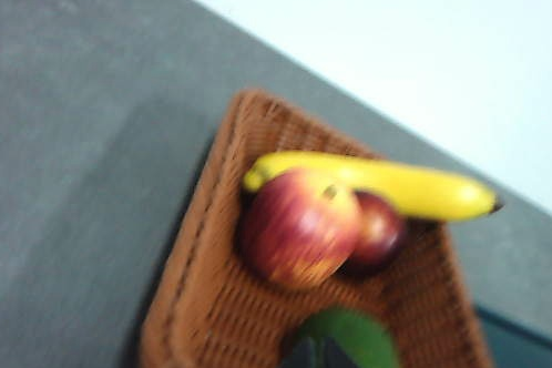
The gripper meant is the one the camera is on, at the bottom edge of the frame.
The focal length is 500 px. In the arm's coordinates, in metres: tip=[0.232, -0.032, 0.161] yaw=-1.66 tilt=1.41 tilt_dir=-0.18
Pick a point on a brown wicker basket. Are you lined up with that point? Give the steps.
Brown wicker basket: at (205, 330)
Where the gripper would land, going straight down: below the image
Gap right in the image ~ -0.005 m
Gap up in the image ~ 0.114 m
Image right, in the arm's axes = (cos(yaw), sin(yaw)) = (cos(-1.66), sin(-1.66)) = (-0.089, -0.996)
Image up, in the arm's axes = (-sin(yaw), cos(yaw)) = (0.996, -0.089)
Move = gap right * image right + gap up * image up = -0.005 * (-0.089, -0.996) + 0.114 * (0.996, -0.089) = (0.114, -0.005) m
New position = tip + move = (0.232, -0.032) + (0.114, -0.005) = (0.346, -0.037) m
Length of the move = sqrt(0.114**2 + (-0.005)**2) = 0.114 m
Lined up (within 0.02 m)? 0.114 >= 0.02, so no
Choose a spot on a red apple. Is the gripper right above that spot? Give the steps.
Red apple: at (299, 226)
Where the gripper would land, going straight down: below the image
Gap right in the image ~ 0.018 m
Gap up in the image ~ 0.159 m
Image right, in the arm's axes = (cos(yaw), sin(yaw)) = (cos(-1.66), sin(-1.66)) = (-0.089, -0.996)
Image up, in the arm's axes = (-sin(yaw), cos(yaw)) = (0.996, -0.089)
Move = gap right * image right + gap up * image up = 0.018 * (-0.089, -0.996) + 0.159 * (0.996, -0.089) = (0.157, -0.032) m
New position = tip + move = (0.232, -0.032) + (0.157, -0.032) = (0.389, -0.064) m
Length of the move = sqrt(0.157**2 + (-0.032)**2) = 0.160 m
Lined up (within 0.02 m)? 0.160 >= 0.02, so no
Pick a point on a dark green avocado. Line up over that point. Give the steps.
Dark green avocado: at (360, 347)
Where the gripper would land, going straight down: below the image
Gap right in the image ~ 0.062 m
Gap up in the image ~ 0.095 m
Image right, in the arm's axes = (cos(yaw), sin(yaw)) = (cos(-1.66), sin(-1.66)) = (-0.089, -0.996)
Image up, in the arm's axes = (-sin(yaw), cos(yaw)) = (0.996, -0.089)
Move = gap right * image right + gap up * image up = 0.062 * (-0.089, -0.996) + 0.095 * (0.996, -0.089) = (0.089, -0.070) m
New position = tip + move = (0.232, -0.032) + (0.089, -0.070) = (0.321, -0.102) m
Length of the move = sqrt(0.089**2 + (-0.070)**2) = 0.113 m
Lined up before moving (within 0.02 m)? 0.113 >= 0.02, so no
